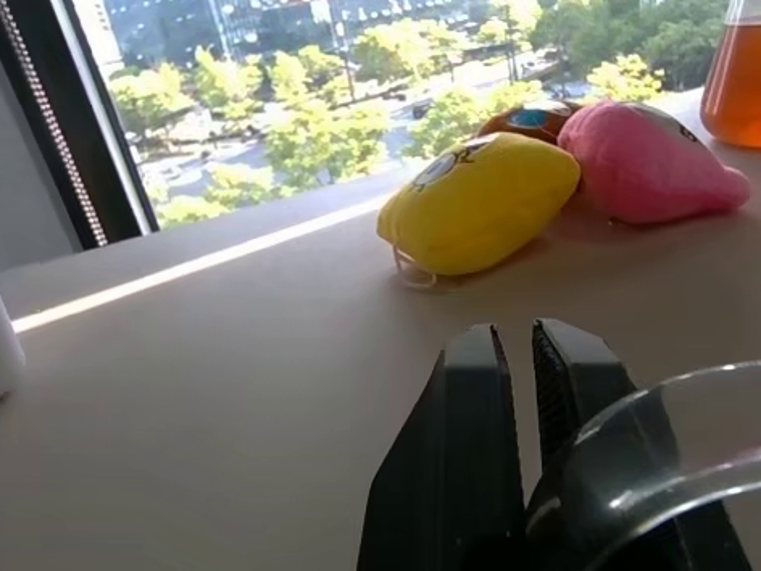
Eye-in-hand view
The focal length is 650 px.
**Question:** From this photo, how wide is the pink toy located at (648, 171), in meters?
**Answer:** The pink toy located at (648, 171): about 0.053 m.

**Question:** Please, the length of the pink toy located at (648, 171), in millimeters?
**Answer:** I'd say 76 mm.

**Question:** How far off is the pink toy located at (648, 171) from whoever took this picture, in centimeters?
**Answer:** 29.8 cm or so.

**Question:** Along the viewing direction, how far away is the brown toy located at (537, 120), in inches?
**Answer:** Maybe 13.9 in.

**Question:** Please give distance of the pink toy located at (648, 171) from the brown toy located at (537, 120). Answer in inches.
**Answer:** Close to 3.1 in.

